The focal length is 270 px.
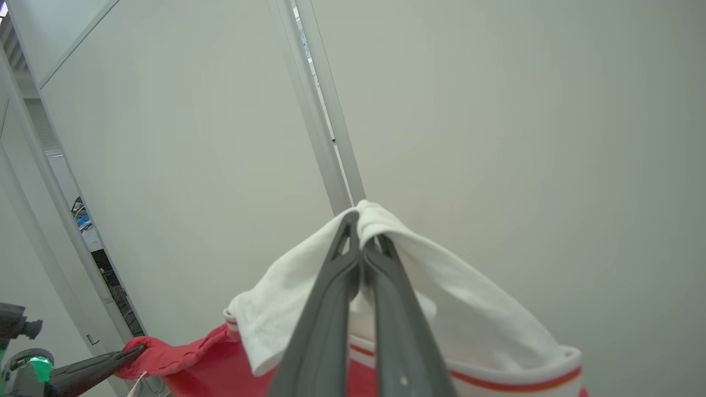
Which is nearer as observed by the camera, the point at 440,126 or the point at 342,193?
the point at 440,126

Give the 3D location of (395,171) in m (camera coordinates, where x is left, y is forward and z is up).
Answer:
(-0.076, 0.482, 0.046)

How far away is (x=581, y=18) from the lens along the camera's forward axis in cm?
33.1

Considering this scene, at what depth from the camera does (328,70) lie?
48.7cm

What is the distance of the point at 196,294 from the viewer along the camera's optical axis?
0.831 meters

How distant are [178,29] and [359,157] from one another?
20.68 inches

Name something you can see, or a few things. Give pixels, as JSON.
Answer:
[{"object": "garment", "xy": [440, 298]}]

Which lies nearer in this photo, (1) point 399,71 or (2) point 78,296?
(1) point 399,71

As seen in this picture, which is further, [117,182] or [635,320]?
[117,182]

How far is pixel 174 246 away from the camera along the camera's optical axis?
817mm

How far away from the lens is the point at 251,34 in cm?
53.4

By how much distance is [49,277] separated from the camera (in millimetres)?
725

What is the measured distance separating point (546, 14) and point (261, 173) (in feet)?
1.850

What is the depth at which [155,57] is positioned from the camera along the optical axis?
0.656 m

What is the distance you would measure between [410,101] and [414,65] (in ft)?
0.174

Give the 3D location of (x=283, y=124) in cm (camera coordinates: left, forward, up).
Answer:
(14.3, 55.8, 14.9)

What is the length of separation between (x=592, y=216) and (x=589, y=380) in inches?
11.30

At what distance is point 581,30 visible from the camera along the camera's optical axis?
333 mm
